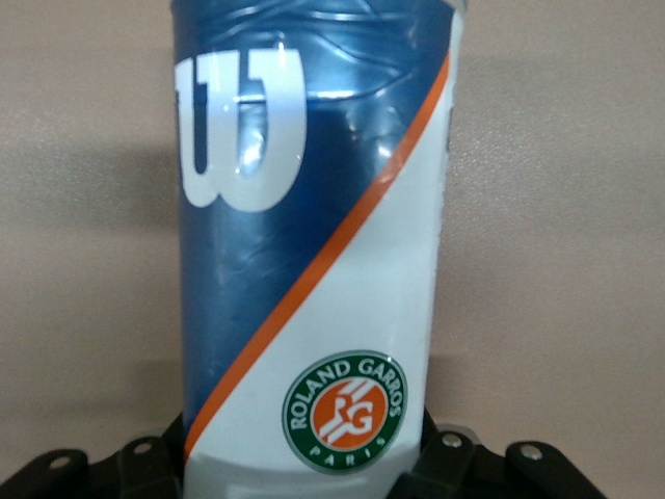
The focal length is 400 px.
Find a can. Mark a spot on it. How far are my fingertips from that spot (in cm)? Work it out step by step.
Where the fingertips would meet: at (308, 397), depth ≈ 16.4 cm
Can: at (315, 104), depth ≈ 7.5 cm
Forward = object depth − fingertip depth = 7.5 − 16.4 = -8.9 cm
Right of the fingertips ≈ 0.7 cm
Down from the fingertips ≈ -8.7 cm
Straight-line distance = √(forward² + right² + down²) = √((-8.9)² + 0.7² + (-8.7)²) = 12.5 cm
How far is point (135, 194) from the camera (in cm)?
14.9
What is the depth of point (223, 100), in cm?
7.8
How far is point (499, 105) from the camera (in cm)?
14.2
